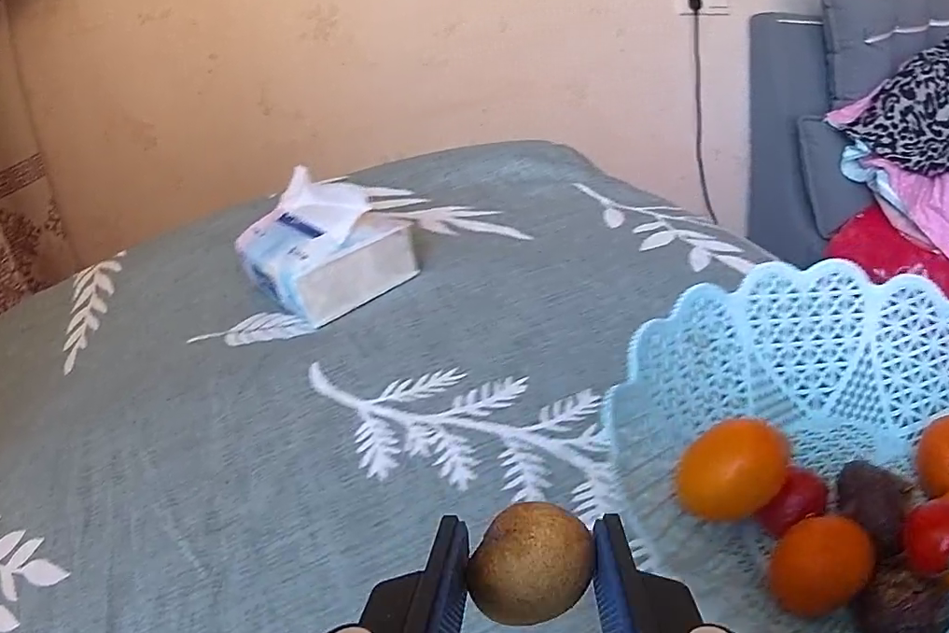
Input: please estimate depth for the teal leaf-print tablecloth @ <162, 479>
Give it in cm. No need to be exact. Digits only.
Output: 27
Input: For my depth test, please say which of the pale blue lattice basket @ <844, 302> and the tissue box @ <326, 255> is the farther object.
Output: tissue box
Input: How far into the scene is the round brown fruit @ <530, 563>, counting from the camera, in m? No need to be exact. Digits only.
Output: 0.11
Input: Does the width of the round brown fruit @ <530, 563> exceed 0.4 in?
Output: yes
